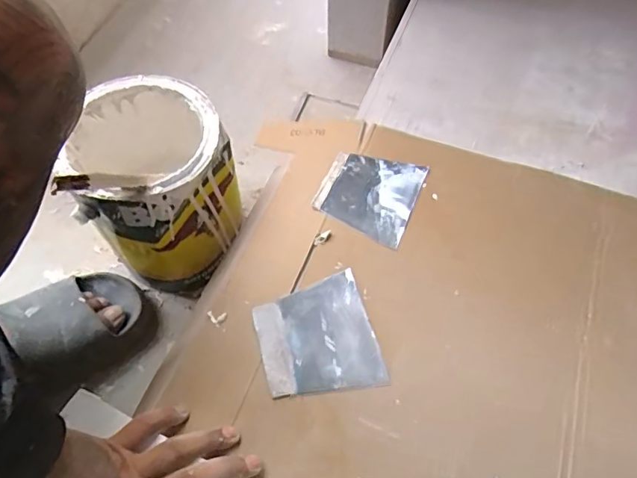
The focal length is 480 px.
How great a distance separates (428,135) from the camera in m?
0.578

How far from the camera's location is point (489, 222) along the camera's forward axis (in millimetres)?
488

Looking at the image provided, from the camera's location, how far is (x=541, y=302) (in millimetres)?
448

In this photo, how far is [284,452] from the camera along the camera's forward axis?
0.387 metres

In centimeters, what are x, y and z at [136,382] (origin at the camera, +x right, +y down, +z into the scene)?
(-21.2, 16.7, 57.4)

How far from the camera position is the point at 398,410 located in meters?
0.406

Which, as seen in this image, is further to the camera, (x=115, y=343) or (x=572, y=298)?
(x=115, y=343)

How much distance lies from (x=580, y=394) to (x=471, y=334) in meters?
0.103

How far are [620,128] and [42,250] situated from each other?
754 mm

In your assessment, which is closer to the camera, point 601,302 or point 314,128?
point 601,302

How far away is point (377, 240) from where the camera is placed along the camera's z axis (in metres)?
0.488

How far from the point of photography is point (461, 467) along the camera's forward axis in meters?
0.381

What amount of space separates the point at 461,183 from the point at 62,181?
14.93 inches

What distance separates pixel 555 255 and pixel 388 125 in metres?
0.243

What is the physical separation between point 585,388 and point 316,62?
706 millimetres

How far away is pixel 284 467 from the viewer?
14.96 inches

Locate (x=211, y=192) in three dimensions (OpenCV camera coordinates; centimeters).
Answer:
(-12.0, -5.3, 55.1)

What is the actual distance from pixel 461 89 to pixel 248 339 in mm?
421

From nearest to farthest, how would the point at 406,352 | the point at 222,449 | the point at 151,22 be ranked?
the point at 222,449 < the point at 406,352 < the point at 151,22

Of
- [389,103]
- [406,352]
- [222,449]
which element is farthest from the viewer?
[389,103]

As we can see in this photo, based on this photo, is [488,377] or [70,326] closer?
[488,377]

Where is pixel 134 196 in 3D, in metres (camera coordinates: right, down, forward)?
(-0.171, -0.039, 0.458)

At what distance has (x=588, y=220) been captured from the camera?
495 mm
